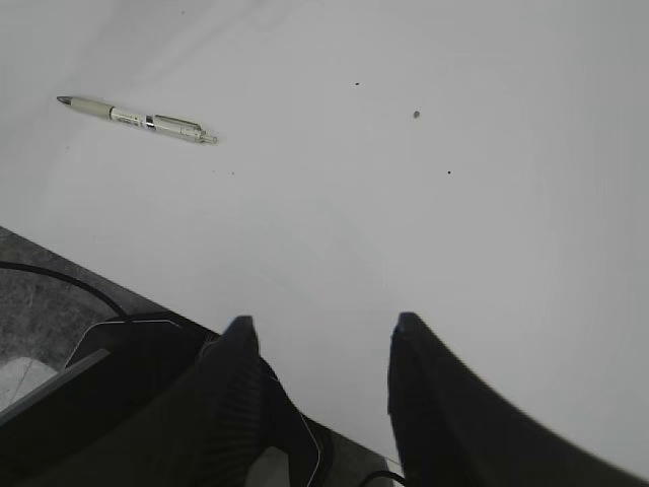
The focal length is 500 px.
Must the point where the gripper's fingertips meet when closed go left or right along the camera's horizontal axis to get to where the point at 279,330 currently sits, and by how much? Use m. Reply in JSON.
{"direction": "left", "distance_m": 0.036}

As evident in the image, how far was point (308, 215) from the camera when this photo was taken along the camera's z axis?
41.2 centimetres

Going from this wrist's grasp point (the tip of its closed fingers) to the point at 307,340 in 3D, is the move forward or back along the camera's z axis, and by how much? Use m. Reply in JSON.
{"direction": "forward", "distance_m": 0.266}

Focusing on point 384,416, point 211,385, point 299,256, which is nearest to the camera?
point 211,385

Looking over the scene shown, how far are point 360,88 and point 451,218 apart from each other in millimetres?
139

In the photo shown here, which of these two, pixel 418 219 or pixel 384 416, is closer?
pixel 384 416

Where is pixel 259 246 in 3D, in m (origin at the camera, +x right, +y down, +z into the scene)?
(-0.055, 0.018, 0.409)

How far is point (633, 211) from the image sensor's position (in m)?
0.40

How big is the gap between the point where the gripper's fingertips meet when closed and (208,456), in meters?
0.05

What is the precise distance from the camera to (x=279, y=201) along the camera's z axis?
41.7 centimetres

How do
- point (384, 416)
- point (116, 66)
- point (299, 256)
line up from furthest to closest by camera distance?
point (116, 66) > point (299, 256) > point (384, 416)

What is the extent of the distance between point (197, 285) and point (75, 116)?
0.634ft

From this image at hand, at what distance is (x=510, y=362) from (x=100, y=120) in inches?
15.60

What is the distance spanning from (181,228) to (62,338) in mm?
1003

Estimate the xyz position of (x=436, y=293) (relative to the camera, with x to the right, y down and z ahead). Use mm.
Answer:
(86, 54, 390)

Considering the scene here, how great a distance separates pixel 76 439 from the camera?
620 mm

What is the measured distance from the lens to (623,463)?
35.2 centimetres

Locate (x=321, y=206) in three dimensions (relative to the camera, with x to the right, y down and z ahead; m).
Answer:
(-0.004, -0.015, 0.413)

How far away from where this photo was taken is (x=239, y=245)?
0.41 metres

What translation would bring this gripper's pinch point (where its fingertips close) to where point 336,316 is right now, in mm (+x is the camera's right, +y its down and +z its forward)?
(9, 47, 269)

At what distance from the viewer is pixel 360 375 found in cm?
37.8

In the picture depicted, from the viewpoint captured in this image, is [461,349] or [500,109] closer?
[461,349]

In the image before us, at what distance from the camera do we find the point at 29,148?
0.44 meters

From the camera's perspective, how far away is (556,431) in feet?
1.18

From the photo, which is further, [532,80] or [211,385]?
[532,80]

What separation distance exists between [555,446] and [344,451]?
3.595 ft

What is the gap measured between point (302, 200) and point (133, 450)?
0.35 metres
